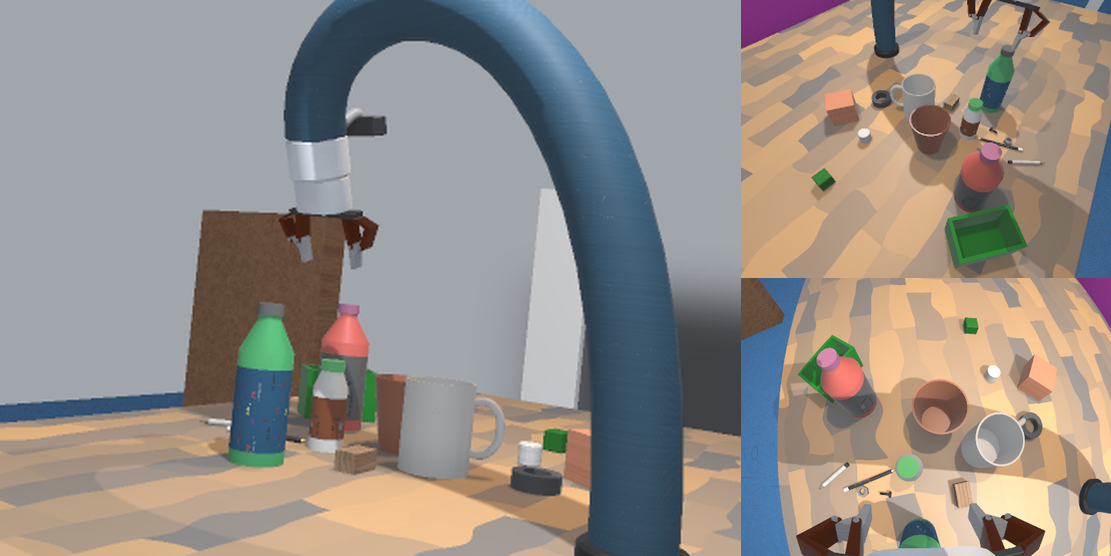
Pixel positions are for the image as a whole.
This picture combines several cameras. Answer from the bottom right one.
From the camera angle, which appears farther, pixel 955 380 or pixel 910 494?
pixel 955 380

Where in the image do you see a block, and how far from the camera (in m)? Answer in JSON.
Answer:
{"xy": [962, 494], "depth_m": 0.341}

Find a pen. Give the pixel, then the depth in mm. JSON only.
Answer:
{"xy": [869, 480], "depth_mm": 356}

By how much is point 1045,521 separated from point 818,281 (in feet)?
3.143

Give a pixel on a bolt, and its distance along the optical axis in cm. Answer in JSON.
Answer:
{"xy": [887, 494], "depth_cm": 35.0}

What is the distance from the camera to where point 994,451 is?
38.2cm

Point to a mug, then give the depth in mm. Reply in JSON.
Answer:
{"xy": [994, 441], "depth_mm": 388}

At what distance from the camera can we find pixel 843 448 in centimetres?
37.7

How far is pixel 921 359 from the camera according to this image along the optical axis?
0.435 metres

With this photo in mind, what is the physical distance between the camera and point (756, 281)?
0.965 m

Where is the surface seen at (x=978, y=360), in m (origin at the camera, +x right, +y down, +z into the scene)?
(0.122, -0.129, 0.441)

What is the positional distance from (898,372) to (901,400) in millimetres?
65

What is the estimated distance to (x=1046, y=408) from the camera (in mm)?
416

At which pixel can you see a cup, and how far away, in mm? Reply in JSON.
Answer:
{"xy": [940, 407], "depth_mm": 403}

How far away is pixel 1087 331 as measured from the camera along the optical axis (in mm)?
502

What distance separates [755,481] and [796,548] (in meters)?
1.265

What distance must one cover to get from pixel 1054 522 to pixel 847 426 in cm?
50.2

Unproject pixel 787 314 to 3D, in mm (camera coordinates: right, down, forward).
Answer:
(-1356, -1026, 1486)

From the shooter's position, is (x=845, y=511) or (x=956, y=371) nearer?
(x=845, y=511)

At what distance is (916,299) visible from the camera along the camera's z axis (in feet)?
1.604

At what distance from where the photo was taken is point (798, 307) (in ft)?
1.585

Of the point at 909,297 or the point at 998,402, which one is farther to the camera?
the point at 909,297

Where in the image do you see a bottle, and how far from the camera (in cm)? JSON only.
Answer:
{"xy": [909, 467], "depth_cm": 26.7}
